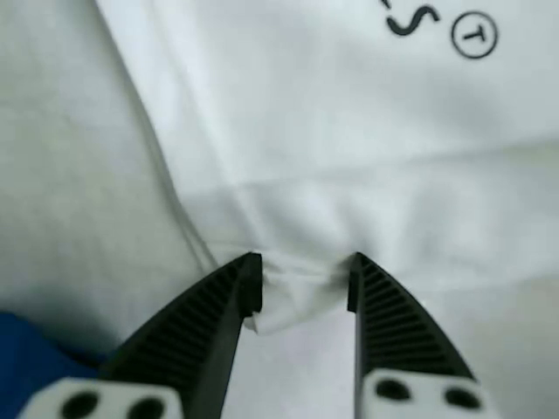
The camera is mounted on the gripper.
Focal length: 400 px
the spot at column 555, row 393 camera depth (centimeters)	13.7
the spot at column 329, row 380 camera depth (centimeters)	14.0
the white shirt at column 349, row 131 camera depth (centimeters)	12.8
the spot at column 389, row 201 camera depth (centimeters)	13.2
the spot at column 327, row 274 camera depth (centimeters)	13.9
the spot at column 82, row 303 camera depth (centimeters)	13.7
